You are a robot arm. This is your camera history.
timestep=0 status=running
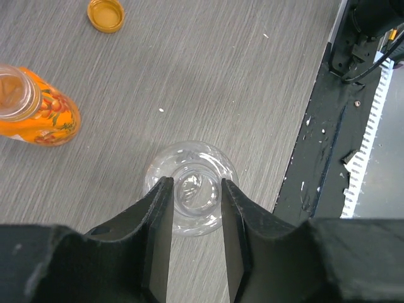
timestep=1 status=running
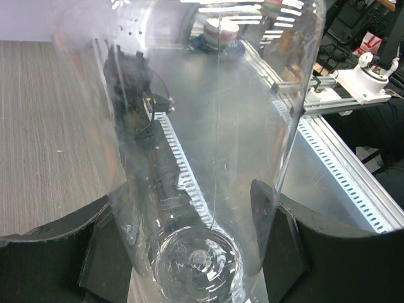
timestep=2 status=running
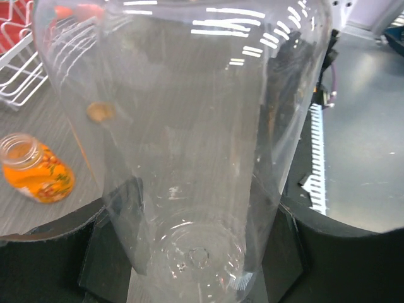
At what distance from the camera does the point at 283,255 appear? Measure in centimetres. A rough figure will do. 9 centimetres
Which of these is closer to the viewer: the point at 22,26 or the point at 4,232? The point at 4,232
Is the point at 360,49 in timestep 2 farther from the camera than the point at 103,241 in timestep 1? Yes
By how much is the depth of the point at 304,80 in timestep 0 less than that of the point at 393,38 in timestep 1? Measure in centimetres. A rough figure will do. 33 centimetres
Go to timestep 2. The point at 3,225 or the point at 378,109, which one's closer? The point at 3,225
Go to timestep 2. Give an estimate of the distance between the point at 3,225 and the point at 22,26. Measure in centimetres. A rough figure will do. 35 centimetres
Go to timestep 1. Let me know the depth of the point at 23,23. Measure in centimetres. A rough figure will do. 59 centimetres
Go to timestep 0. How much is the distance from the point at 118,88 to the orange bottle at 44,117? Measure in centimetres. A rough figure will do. 11 centimetres
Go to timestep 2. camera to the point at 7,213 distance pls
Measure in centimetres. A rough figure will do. 33 centimetres
